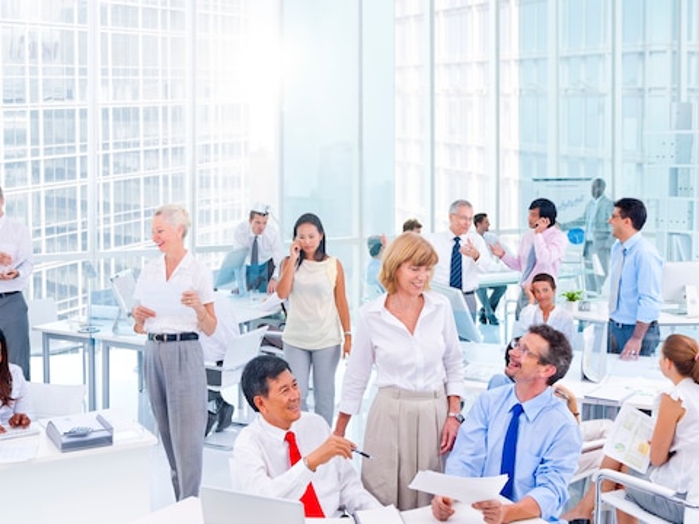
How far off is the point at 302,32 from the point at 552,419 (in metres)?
7.14

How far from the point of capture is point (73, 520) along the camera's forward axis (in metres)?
4.30

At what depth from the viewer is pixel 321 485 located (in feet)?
12.0

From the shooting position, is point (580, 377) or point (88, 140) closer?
point (580, 377)

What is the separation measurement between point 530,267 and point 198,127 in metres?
4.12

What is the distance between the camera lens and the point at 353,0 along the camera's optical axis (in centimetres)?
1039

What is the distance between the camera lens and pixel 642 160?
1170 centimetres

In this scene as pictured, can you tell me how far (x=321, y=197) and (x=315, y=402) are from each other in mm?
4638

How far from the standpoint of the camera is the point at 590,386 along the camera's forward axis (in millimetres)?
5680

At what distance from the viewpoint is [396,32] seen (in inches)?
443

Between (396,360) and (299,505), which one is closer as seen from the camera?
(299,505)

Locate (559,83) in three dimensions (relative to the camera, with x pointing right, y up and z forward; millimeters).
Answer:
(2375, 2015, 11635)

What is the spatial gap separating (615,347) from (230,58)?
529cm

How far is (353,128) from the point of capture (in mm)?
10520

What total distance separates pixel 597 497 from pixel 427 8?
7.71m

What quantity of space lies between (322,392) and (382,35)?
5523mm

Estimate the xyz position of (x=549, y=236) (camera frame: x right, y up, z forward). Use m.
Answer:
(1.50, 0.19, 7.71)

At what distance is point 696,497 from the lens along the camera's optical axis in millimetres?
4135

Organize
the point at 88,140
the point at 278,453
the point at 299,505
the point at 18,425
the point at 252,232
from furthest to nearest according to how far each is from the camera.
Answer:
the point at 88,140 → the point at 252,232 → the point at 18,425 → the point at 278,453 → the point at 299,505

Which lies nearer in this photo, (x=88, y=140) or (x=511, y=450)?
(x=511, y=450)

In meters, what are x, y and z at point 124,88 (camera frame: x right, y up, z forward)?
(-2.22, 1.72, 10.08)

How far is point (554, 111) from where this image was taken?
38.1 ft

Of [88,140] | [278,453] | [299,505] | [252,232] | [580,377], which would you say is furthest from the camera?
[88,140]
